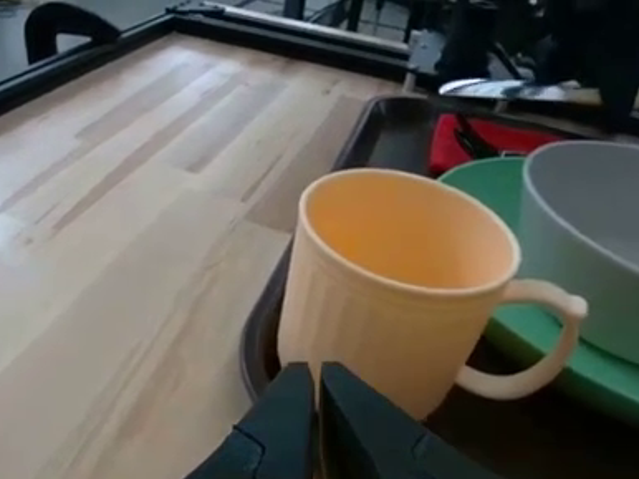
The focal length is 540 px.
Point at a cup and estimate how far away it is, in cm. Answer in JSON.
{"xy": [406, 254], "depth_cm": 25.1}
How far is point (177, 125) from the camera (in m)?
0.47
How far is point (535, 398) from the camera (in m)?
0.27
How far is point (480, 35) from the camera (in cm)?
59.5
